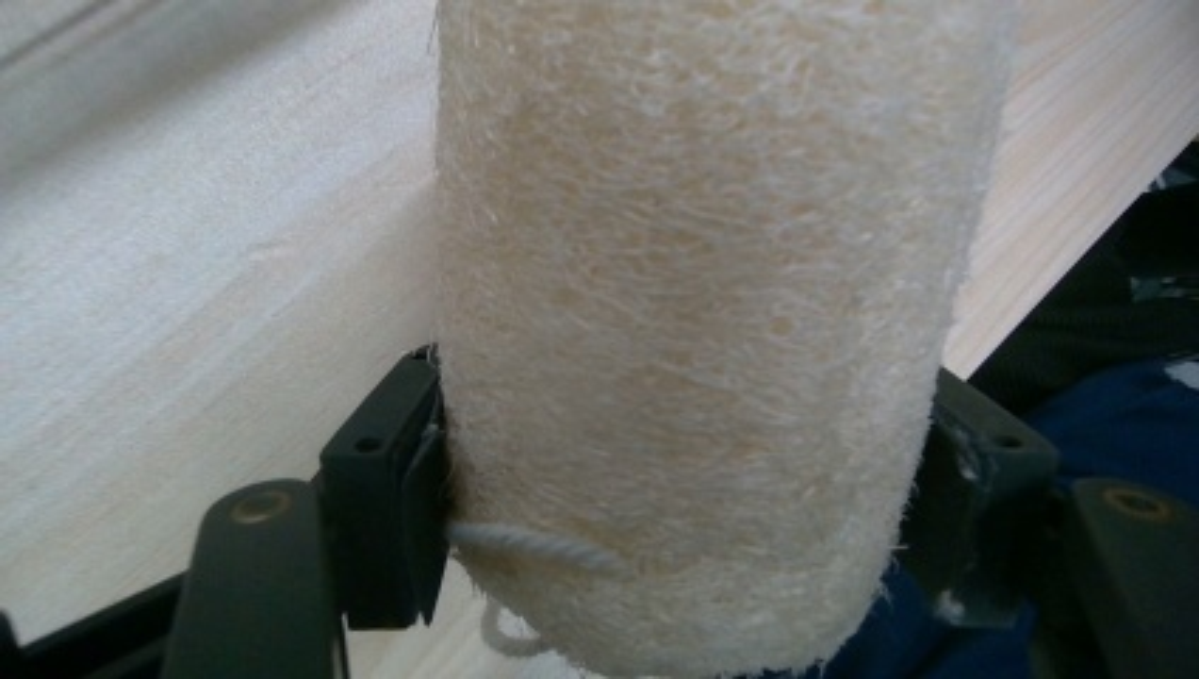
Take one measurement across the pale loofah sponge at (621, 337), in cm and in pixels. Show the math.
Physical size: about 5.3 cm
Endpoints: (439, 336), (943, 340)
Size in pixels = sqrt((943 - 439)^2 + (340 - 336)^2) = 504 px
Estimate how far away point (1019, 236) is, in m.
0.184
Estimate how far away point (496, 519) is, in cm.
7.0
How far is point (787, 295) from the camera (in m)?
0.054
